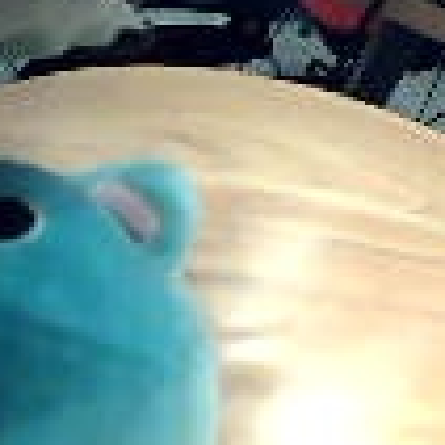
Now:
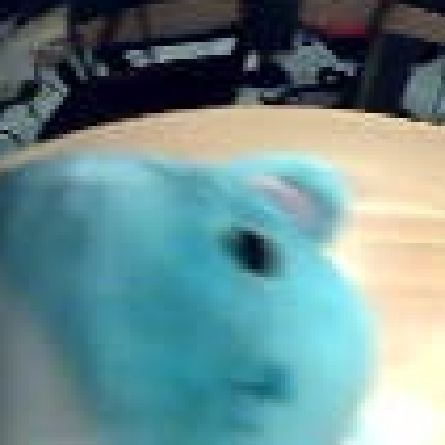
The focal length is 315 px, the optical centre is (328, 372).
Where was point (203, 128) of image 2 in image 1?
[164, 86]
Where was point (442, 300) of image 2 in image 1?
[396, 315]
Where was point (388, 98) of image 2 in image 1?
[375, 95]
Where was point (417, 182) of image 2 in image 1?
[388, 181]
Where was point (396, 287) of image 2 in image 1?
[346, 294]
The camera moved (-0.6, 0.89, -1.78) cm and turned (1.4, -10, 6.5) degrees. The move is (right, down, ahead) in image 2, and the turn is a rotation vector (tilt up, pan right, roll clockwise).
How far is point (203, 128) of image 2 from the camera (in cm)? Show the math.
Same point in image 1: (164, 86)
Lens distortion: too large to triangulate
Depth ≈ 15.5 cm
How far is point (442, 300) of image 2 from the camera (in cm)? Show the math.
Same point in image 1: (396, 315)
Lens distortion: too large to triangulate
Depth ≈ 14.3 cm
